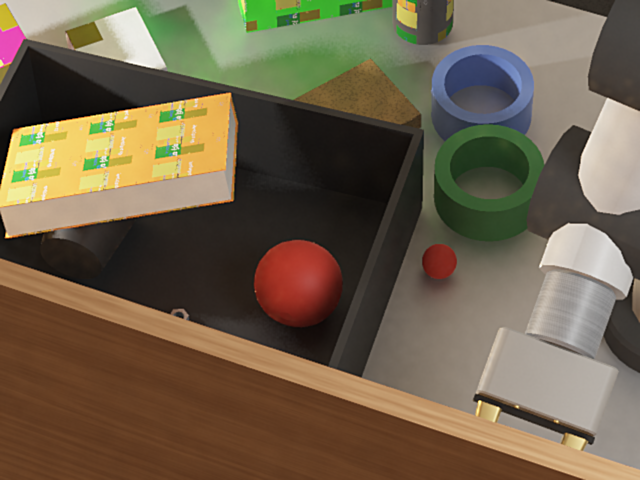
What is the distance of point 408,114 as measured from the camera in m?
2.342

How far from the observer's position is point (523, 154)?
2.281 m

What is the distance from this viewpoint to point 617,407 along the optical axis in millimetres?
2163

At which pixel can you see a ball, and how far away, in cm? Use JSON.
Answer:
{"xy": [439, 261], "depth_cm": 222.6}

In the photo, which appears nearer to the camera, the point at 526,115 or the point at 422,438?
the point at 422,438

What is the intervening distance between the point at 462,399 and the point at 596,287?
30.2 centimetres

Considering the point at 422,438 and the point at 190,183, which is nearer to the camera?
the point at 422,438

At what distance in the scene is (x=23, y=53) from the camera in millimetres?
2271

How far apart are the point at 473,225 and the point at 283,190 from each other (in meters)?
0.193

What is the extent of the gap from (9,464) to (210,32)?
2.237 ft

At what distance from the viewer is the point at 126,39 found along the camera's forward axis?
240.1 cm

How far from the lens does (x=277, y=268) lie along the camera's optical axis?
7.104ft

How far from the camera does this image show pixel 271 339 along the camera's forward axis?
221.2cm

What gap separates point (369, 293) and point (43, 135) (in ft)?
1.138

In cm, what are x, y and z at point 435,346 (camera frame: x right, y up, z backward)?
(10.7, -9.9, -220.6)

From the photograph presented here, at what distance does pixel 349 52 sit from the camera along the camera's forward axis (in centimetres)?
242.0

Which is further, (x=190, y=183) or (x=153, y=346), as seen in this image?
(x=190, y=183)

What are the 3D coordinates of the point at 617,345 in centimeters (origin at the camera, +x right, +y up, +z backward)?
(27.3, -9.7, -217.6)
